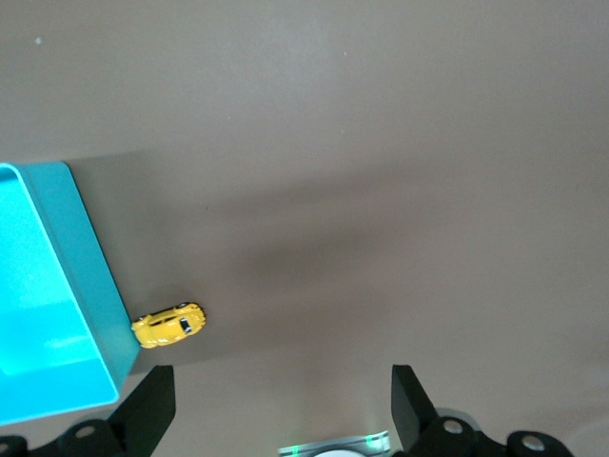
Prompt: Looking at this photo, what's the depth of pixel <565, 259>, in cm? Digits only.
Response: 55.8

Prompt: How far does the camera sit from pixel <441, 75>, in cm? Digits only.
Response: 46.8

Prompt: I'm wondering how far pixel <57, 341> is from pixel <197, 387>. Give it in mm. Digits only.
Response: 228

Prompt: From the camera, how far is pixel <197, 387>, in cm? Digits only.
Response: 61.0

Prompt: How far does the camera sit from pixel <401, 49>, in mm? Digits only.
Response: 457

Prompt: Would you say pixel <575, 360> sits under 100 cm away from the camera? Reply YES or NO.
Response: YES

